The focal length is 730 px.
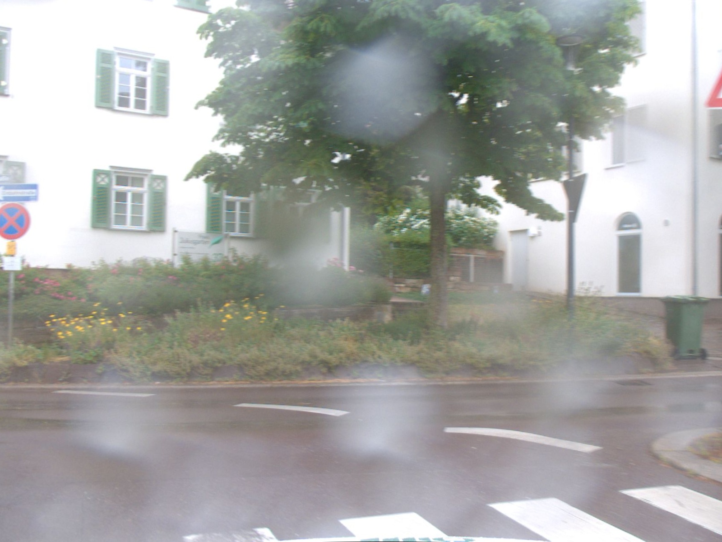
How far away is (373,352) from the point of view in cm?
1125

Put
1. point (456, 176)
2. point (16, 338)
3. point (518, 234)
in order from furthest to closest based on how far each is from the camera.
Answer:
point (518, 234) > point (16, 338) > point (456, 176)

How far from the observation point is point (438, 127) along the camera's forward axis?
42.0 feet

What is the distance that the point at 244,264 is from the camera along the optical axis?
16283 mm

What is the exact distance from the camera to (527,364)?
439 inches

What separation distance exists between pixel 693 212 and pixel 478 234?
7.71m

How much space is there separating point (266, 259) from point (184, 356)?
7881 millimetres

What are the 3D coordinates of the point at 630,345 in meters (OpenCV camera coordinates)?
(4.14, 1.10, 11.11)

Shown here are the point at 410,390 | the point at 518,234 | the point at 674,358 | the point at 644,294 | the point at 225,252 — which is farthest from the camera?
the point at 518,234

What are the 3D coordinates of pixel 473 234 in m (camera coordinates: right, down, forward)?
(4.05, -1.25, 26.19)

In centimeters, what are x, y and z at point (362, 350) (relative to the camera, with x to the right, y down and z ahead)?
(3, 120, 1155)

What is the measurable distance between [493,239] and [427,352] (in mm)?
16517

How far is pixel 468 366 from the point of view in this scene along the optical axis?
11123 mm

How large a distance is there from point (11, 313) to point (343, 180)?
7113mm

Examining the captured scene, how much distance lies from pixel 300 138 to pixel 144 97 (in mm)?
10917

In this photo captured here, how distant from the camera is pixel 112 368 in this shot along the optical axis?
11.1 metres

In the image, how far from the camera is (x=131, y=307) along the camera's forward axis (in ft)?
48.3

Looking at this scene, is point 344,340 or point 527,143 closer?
point 344,340

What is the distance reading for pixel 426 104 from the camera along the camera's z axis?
10.7 meters

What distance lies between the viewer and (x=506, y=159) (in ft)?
41.0

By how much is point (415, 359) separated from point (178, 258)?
8.68 meters

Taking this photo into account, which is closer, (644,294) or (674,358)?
(674,358)
